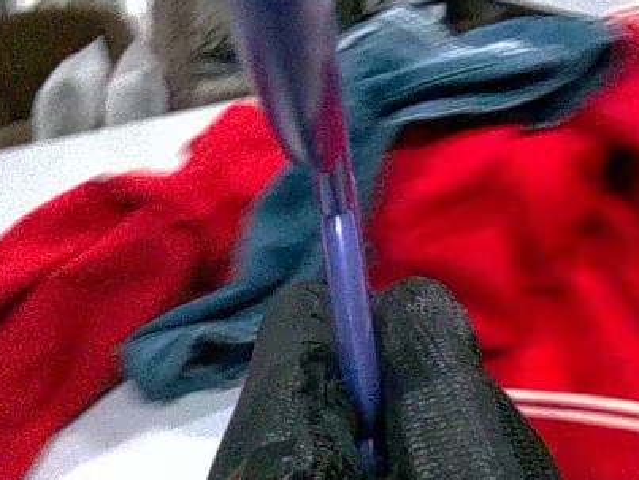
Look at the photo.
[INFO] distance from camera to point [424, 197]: 10.3 in.
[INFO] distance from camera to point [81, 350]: 11.7 in.
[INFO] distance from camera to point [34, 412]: 11.1 in.
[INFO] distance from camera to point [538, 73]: 10.9 in.
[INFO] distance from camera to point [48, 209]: 12.2 in.
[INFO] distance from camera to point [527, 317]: 9.6 in.
